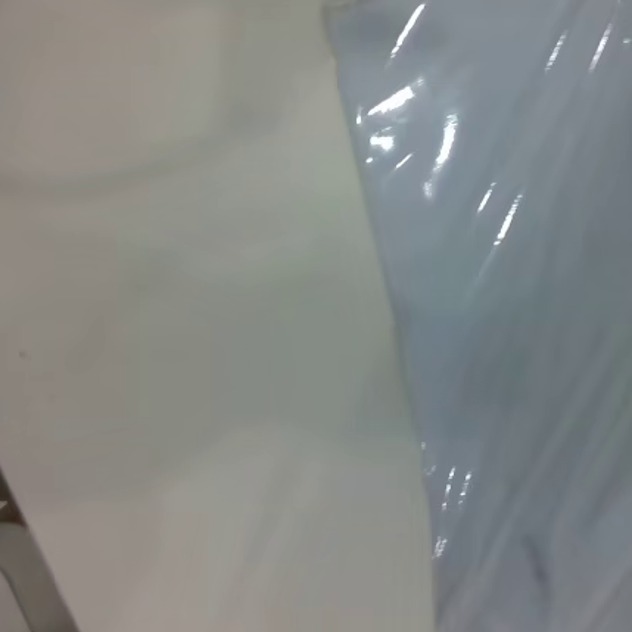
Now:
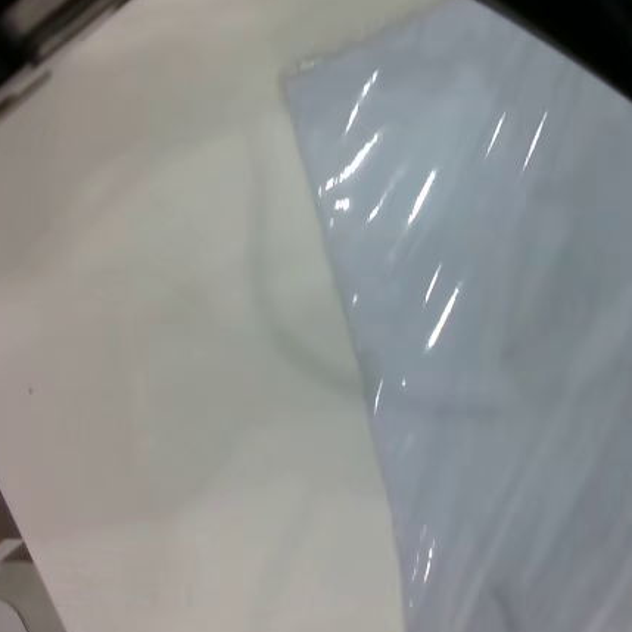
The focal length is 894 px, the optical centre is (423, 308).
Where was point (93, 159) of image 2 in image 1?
[85, 120]
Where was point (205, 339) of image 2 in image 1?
[199, 304]
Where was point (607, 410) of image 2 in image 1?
[604, 381]
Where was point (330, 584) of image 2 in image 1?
[324, 550]
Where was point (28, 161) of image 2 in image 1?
[18, 120]
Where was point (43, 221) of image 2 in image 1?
[33, 182]
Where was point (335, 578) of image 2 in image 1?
[328, 545]
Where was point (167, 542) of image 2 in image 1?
[159, 508]
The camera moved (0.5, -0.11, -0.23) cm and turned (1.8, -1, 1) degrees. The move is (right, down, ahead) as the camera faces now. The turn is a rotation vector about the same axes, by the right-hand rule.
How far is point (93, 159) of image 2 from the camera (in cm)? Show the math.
In image 1: (85, 120)
Lens distortion: small
With the camera's turn undone = (85, 120) rotated by (-1.8, 1, -1) degrees = (102, 156)
Shift in x = 102 − 93 = 9 px, too small to triangulate
Depth ≈ 40.1 cm
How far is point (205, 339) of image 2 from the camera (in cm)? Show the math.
In image 1: (199, 304)
Lens distortion: small
With the camera's turn undone = (199, 304) rotated by (-1.8, 1, -1) degrees = (216, 336)
Shift in x = 216 − 205 = 11 px
Pixels from centre = 216 − 423 = -207 px
Depth = (focal length × move right − pixels from centre × move ahead) / shift = (894 × 0.5 − (-207) × (-0.23)) / 11 = (447 − 47.61) / 11 = 399.39 / 11 = 36.3 cm
